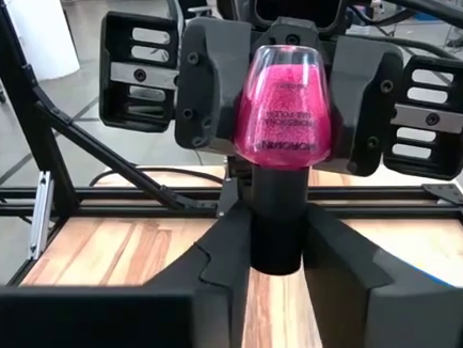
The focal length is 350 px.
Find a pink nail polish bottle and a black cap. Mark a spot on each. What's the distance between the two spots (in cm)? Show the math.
Pink nail polish bottle: at (283, 108), depth ≈ 8.5 cm
Black cap: at (274, 215), depth ≈ 9.2 cm
Offset across the image ≈ 2.7 cm
Depth offset = 9.2 − 8.5 = 0.7 cm
Total distance = √(offset across the image² + depth offset²) = √(2.7² + 0.7²) = 2.8 cm
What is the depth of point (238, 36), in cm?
13.6
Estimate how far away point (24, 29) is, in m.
3.56
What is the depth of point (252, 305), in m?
0.48
